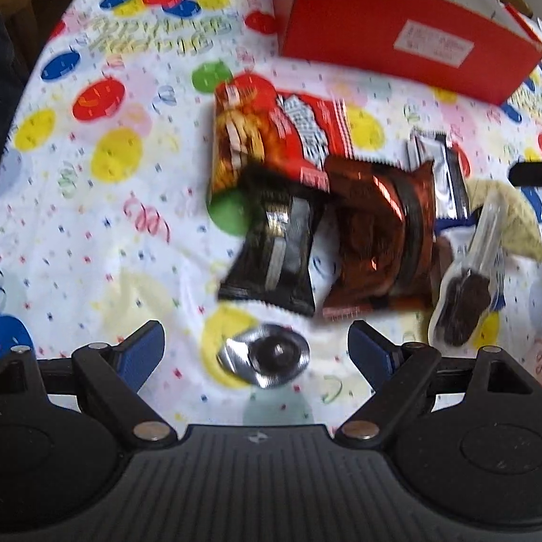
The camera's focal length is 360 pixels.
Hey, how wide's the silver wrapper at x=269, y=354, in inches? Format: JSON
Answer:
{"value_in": 1.8}
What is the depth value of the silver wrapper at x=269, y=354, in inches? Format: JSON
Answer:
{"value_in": 7.8}
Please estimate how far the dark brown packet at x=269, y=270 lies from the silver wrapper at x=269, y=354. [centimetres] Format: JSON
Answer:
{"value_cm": 4.9}
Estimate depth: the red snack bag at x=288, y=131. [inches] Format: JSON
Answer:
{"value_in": 9.0}
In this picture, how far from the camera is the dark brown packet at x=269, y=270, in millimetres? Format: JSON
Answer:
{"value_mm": 200}
